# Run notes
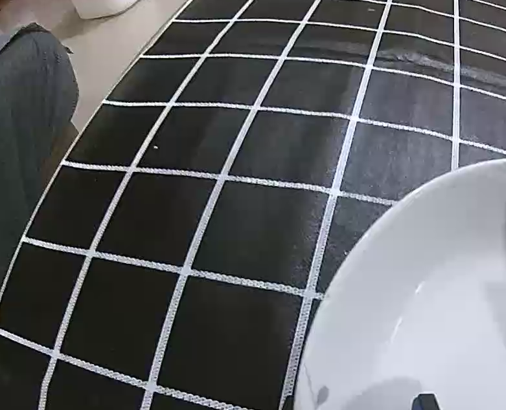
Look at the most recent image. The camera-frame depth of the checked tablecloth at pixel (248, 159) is 181 millimetres.
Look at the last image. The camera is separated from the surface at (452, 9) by 251 millimetres.
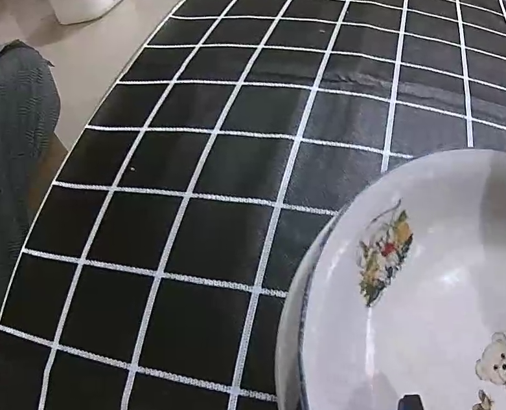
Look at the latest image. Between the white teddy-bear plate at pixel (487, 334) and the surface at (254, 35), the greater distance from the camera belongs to the surface at (254, 35).
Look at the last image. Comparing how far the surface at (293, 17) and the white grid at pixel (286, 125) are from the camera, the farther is the surface at (293, 17).
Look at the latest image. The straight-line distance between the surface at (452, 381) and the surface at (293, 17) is 294 millimetres.
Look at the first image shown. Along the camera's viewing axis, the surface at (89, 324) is 149 millimetres out.
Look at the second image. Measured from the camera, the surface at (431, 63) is 259 millimetres away.
